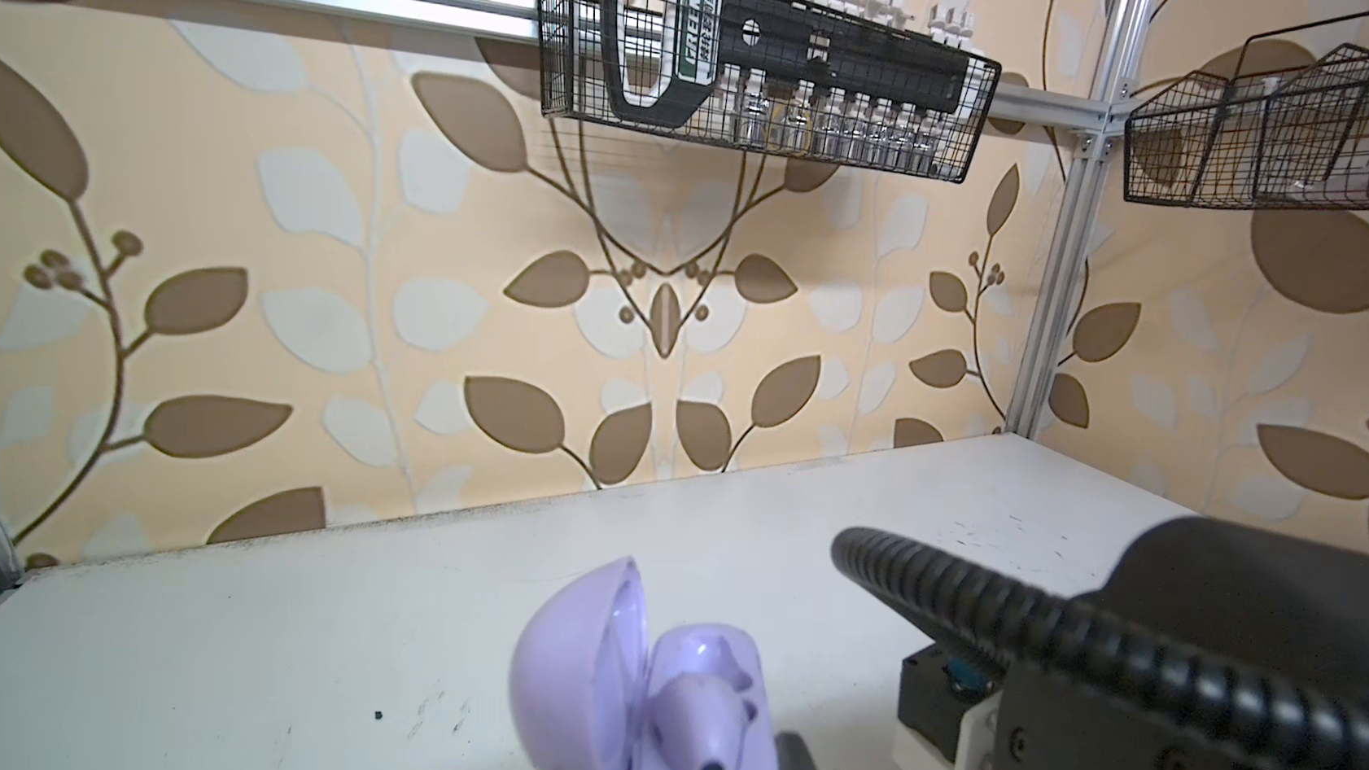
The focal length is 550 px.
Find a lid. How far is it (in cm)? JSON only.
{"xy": [575, 681], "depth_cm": 7.5}
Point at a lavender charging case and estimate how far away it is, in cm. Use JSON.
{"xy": [646, 732], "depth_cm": 7.8}
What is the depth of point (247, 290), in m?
0.464
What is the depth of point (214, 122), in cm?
42.1
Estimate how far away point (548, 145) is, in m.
0.509
